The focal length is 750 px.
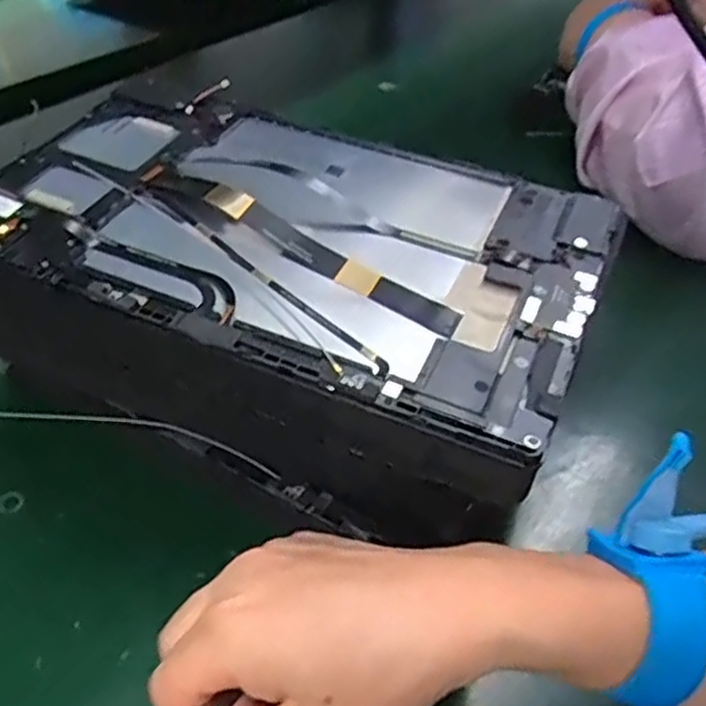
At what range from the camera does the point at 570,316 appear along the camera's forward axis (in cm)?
26.6

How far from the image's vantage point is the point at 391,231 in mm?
300

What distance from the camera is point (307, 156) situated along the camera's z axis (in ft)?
1.098

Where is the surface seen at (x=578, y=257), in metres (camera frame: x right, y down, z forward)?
(0.086, -0.037, 0.292)

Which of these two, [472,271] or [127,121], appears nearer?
[472,271]

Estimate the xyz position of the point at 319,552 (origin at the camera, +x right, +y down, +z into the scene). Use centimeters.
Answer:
(-1.0, 5.8, 21.8)

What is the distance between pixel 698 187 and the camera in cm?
44.3

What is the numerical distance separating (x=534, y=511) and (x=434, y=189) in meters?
0.146

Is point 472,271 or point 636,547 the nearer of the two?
point 636,547

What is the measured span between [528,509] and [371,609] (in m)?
0.157

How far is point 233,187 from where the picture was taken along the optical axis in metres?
0.303

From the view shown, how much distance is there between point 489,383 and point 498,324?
1.18 inches

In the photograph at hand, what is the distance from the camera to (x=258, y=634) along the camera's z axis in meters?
0.191

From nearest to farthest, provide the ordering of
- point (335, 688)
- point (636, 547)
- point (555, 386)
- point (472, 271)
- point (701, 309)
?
point (335, 688)
point (636, 547)
point (555, 386)
point (472, 271)
point (701, 309)

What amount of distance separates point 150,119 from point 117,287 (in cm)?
12.1

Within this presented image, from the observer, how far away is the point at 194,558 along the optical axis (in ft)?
0.951

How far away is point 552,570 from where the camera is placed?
21.8 cm

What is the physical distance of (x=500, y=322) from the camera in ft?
0.864

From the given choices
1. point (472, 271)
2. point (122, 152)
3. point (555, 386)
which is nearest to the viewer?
point (555, 386)

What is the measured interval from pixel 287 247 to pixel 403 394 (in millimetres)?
84

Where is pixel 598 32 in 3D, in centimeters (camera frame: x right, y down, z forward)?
(18.6, -24.3, 58.1)

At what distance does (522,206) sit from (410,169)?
5.1cm
